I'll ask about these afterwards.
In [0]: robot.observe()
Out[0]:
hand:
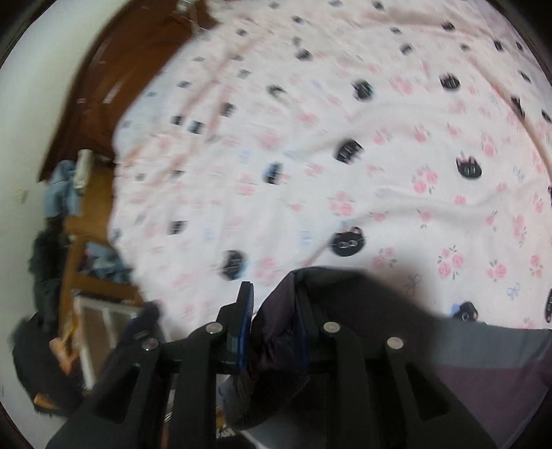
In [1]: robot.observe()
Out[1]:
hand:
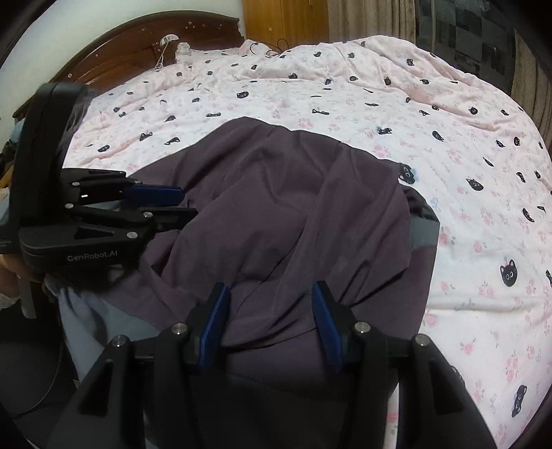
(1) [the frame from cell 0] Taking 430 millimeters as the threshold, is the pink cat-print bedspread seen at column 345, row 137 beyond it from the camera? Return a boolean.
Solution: false
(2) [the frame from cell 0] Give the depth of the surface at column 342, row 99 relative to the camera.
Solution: ~230 millimeters
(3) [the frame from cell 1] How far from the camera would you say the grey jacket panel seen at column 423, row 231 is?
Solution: ~126 millimeters
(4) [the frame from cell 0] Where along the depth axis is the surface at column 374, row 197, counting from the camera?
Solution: ~179 millimeters
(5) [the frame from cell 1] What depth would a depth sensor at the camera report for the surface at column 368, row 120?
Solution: ~305 millimeters
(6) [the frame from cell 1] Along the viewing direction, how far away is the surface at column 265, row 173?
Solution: ~148 millimeters
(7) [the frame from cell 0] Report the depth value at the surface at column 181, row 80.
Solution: ~423 millimeters
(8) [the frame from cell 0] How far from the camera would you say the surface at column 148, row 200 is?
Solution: ~338 millimeters
